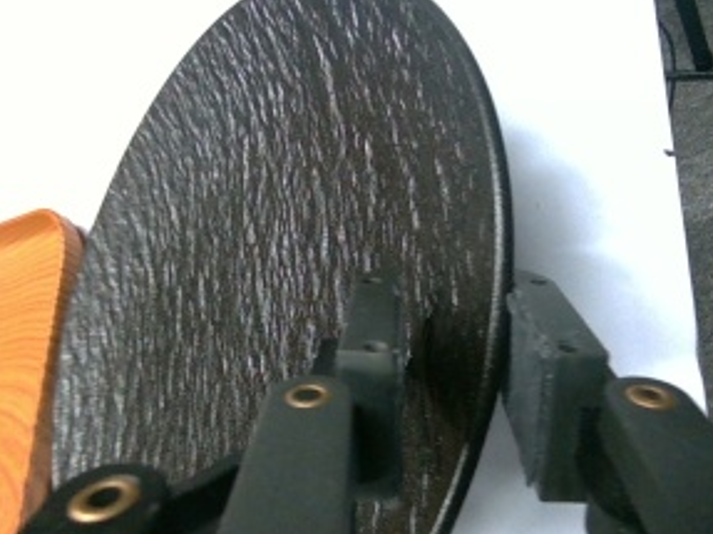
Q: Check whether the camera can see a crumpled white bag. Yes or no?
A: no
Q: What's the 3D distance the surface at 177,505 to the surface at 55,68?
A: 353 millimetres
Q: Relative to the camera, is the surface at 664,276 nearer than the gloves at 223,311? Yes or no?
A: I don't see any gloves in this image.
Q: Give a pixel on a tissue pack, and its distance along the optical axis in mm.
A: This image doesn't seem to have a tissue pack in it.
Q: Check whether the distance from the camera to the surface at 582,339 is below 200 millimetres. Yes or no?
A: yes
